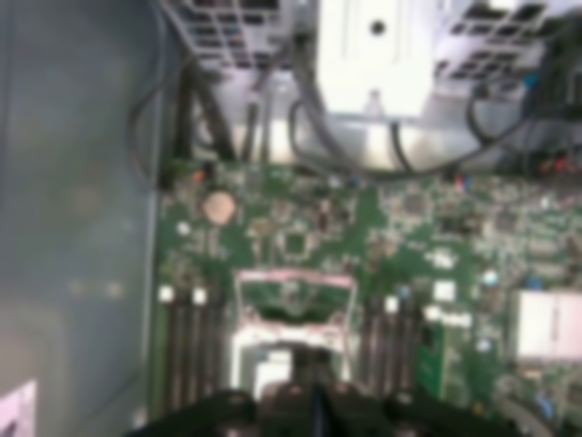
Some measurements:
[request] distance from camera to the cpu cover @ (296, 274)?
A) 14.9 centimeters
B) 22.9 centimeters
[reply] B) 22.9 centimeters
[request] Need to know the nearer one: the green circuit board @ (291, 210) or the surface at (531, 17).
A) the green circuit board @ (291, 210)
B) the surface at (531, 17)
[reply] B) the surface at (531, 17)
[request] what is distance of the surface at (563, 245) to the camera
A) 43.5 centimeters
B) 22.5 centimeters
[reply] B) 22.5 centimeters
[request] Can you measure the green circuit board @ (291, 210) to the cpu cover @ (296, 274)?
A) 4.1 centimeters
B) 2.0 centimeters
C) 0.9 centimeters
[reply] A) 4.1 centimeters
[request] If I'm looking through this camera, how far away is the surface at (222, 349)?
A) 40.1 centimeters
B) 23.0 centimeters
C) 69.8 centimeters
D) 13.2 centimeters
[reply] B) 23.0 centimeters
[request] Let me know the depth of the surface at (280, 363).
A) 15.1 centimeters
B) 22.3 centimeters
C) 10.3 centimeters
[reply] B) 22.3 centimeters
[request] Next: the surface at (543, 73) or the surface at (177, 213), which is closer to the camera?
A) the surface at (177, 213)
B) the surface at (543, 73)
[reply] B) the surface at (543, 73)
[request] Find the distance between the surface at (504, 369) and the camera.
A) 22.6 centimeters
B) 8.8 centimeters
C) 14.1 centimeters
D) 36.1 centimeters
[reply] A) 22.6 centimeters
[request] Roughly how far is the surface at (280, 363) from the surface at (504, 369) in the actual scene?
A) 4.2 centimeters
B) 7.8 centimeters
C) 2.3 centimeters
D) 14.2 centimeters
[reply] D) 14.2 centimeters
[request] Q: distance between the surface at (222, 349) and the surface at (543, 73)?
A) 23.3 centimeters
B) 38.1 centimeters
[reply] A) 23.3 centimeters
